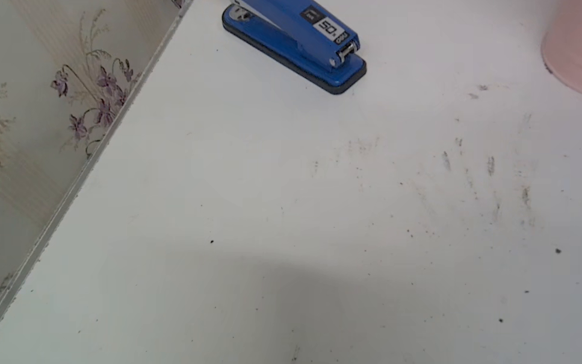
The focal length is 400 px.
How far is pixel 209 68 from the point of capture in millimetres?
348

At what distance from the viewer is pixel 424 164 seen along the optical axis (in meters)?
0.26

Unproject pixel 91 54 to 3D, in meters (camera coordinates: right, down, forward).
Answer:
(-0.184, -0.109, 0.367)

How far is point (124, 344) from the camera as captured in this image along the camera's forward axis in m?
0.23

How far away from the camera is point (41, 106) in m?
0.32

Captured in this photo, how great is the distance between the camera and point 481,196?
242 millimetres

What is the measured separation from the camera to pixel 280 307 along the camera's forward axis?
0.734 ft

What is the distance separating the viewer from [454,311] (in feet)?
0.68

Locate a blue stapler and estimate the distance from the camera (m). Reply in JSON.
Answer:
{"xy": [291, 18], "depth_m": 0.293}

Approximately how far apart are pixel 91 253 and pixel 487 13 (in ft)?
1.11

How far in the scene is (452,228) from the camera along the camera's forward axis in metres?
0.23

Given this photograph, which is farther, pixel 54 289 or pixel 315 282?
pixel 54 289

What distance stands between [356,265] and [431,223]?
50mm

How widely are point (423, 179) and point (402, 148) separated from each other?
0.03 m

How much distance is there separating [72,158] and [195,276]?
194mm

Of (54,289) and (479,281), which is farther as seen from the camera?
(54,289)

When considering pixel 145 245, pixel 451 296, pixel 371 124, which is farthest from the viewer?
pixel 371 124

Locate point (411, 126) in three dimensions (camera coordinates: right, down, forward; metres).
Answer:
(0.081, -0.035, 0.279)
